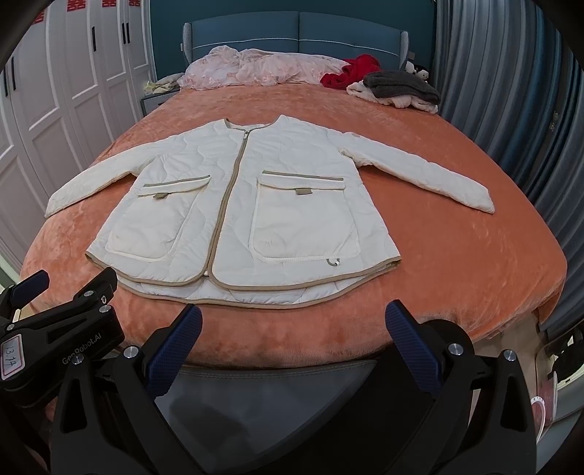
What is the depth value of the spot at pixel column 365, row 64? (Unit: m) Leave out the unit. 1.129
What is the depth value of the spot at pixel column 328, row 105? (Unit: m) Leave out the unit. 0.845
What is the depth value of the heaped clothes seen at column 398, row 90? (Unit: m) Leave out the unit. 0.893
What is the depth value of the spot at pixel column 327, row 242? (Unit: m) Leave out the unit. 0.305
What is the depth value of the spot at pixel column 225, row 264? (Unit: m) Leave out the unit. 0.280
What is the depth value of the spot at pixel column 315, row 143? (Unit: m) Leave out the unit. 0.509
